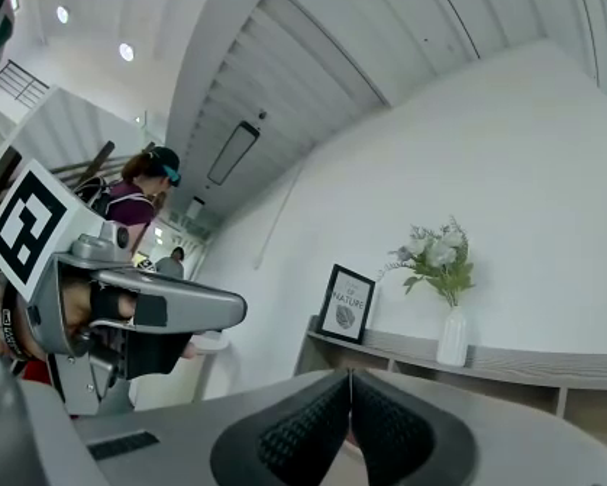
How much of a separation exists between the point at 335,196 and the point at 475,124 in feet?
2.704

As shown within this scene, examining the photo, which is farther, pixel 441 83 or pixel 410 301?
pixel 441 83

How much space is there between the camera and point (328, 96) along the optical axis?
1.616 m

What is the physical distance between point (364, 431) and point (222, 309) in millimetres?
109

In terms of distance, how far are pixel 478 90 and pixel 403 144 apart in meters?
0.495

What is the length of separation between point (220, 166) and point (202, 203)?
5.791 feet

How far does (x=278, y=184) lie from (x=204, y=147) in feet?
4.026

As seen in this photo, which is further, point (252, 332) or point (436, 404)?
point (252, 332)

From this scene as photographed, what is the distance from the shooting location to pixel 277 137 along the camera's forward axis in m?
2.208

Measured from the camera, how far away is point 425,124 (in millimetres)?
957

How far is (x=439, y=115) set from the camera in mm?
898

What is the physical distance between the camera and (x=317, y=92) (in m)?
1.614

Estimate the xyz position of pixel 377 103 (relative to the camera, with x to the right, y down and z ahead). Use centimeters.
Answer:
(53.4, -110.2, 149.5)

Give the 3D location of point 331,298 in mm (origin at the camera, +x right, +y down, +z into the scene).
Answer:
(76, 158, 612)

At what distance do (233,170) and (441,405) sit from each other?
10.587 ft

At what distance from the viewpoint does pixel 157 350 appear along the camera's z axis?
140 mm

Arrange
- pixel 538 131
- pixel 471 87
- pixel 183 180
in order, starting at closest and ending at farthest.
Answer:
pixel 538 131 → pixel 471 87 → pixel 183 180

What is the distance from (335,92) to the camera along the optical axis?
5.103ft

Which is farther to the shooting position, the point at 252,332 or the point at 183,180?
the point at 183,180

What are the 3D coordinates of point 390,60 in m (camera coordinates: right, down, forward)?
(0.495, -1.186, 1.106)

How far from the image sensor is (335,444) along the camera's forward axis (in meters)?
0.081

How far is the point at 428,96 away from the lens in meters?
1.070

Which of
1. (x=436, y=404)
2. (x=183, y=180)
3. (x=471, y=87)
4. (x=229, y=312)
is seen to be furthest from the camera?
(x=183, y=180)
